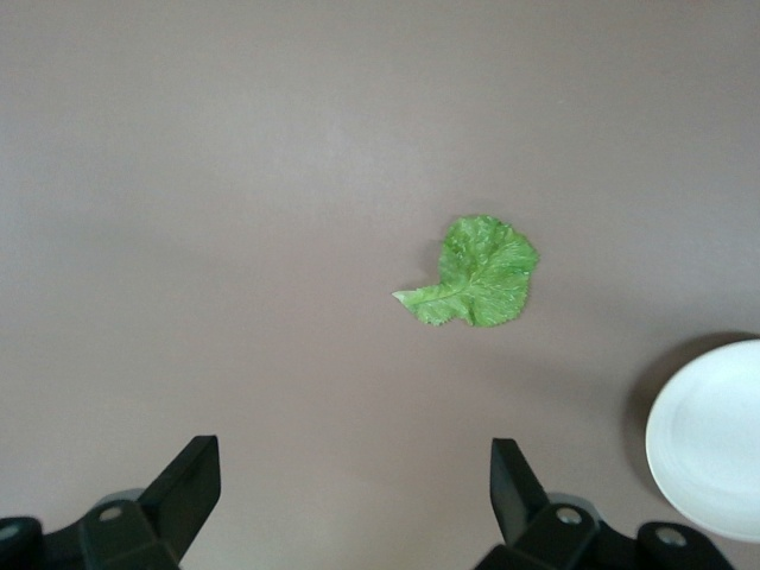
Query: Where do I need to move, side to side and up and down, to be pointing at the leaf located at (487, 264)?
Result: Right: 13 centimeters, then up: 6 centimeters.
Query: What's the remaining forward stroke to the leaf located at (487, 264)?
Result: 38 centimeters.
